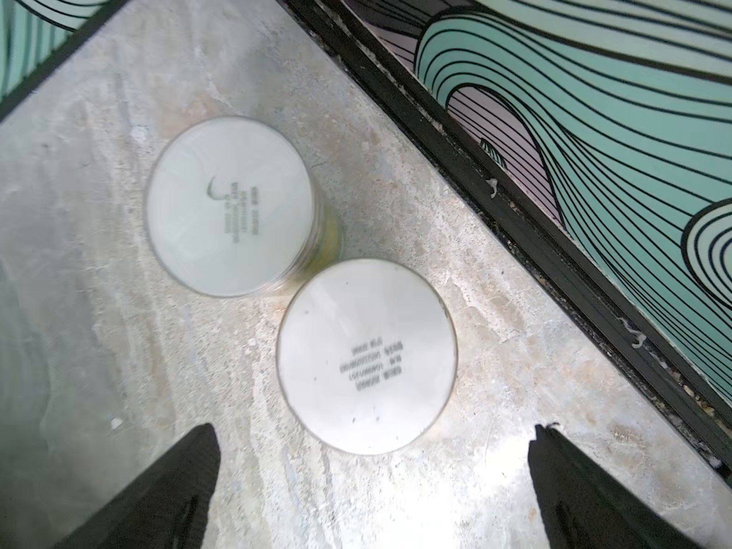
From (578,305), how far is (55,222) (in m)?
0.432

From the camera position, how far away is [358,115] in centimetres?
25.4

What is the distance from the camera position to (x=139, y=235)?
26.1 centimetres

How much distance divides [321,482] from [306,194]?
202 mm

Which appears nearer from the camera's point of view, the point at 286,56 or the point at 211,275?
the point at 211,275

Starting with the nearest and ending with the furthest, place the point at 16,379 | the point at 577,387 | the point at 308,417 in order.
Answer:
the point at 308,417 → the point at 577,387 → the point at 16,379

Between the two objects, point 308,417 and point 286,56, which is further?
point 286,56

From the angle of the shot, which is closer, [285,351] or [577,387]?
[285,351]

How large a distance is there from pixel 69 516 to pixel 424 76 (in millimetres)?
425

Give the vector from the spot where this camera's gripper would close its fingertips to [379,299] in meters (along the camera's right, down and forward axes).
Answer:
(0.003, -0.039, 0.052)

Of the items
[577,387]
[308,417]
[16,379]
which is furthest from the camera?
[16,379]

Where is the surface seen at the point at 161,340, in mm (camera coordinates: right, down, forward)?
(-162, 49, 251)

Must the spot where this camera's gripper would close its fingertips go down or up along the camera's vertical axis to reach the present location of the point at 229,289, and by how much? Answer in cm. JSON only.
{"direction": "up", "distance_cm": 4.3}

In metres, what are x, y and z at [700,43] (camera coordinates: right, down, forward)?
(0.132, -0.085, 0.116)

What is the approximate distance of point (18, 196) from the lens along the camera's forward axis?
0.891 ft

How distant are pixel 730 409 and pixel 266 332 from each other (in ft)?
1.194

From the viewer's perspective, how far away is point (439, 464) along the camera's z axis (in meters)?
0.232

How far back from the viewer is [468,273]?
24.0 centimetres

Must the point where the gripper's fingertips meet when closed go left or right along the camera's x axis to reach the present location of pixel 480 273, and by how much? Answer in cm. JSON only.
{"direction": "right", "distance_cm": 8.7}

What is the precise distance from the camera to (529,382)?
0.231 m

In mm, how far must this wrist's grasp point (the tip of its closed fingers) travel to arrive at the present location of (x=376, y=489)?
172

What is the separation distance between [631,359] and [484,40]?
0.243 m

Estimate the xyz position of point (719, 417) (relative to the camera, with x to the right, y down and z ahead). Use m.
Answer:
(0.277, 0.104, 0.231)

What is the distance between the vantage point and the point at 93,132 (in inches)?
10.69

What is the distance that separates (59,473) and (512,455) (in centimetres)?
34.8

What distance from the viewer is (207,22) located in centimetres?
27.2

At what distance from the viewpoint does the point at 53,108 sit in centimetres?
27.7
